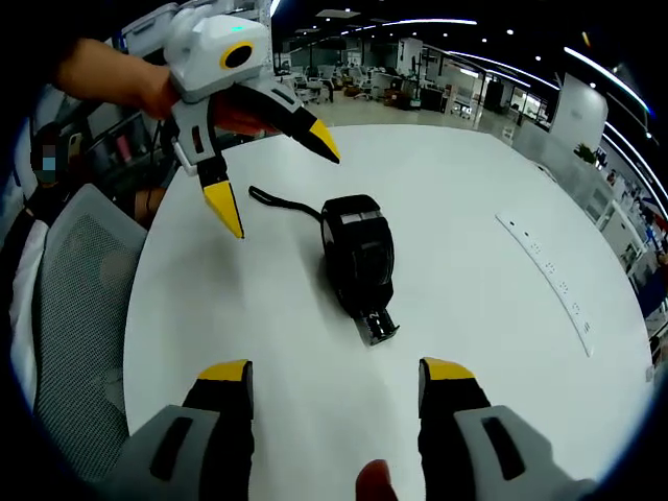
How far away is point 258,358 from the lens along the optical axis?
0.559 ft

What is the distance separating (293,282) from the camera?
0.223m

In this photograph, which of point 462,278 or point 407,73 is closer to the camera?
point 462,278

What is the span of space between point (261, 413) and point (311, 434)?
4.4cm

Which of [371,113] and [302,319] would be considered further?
[371,113]

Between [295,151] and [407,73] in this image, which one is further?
[407,73]

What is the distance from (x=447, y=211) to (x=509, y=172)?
14.86 inches

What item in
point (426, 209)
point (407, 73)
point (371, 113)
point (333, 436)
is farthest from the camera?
point (407, 73)

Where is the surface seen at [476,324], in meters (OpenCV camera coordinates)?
(0.143, 0.069, 0.190)

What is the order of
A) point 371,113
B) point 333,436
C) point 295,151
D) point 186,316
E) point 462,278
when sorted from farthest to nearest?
point 371,113, point 295,151, point 462,278, point 186,316, point 333,436

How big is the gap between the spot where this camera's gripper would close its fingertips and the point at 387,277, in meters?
0.073

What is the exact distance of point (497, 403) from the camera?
13.3cm

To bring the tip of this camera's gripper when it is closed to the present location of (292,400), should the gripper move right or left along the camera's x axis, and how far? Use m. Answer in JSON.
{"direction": "left", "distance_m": 0.041}

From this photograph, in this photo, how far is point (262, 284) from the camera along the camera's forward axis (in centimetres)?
22.0

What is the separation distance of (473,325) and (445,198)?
0.218 m

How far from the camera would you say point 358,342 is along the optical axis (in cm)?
18.3

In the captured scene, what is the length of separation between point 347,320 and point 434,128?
71.2cm

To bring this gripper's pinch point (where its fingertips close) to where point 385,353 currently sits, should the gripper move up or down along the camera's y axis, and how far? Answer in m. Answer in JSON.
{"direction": "down", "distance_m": 0.022}

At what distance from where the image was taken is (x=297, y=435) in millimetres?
129

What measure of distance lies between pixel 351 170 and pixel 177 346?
14.51 inches

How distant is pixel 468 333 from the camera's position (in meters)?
0.184

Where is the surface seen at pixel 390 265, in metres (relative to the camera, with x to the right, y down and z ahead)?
(0.040, 0.006, 0.166)

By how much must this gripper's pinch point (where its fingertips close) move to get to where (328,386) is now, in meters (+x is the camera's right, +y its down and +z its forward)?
(-0.012, 0.043, 0.032)

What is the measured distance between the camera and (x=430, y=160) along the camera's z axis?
422 mm

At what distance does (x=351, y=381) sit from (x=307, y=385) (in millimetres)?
36

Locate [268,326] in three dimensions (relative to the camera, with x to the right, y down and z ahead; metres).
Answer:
(-0.065, 0.064, 0.191)

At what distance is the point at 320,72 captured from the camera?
3.589 metres
